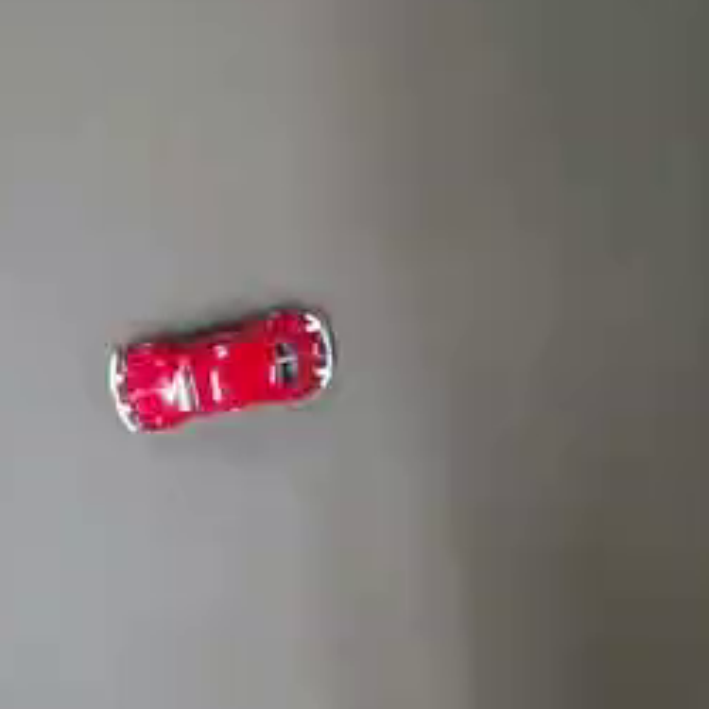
### How wide should I open the fingers to get around the car near <219, 367> (cm)? Round it. Format: JSON
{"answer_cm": 5}

### Give the true size of the car near <219, 367> along its longest axis. Answer in cm. Round it. Format: JSON
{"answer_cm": 12}

### What's the distance from my viewpoint to the car near <219, 367> (cm)? Round it. Format: JSON
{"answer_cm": 58}

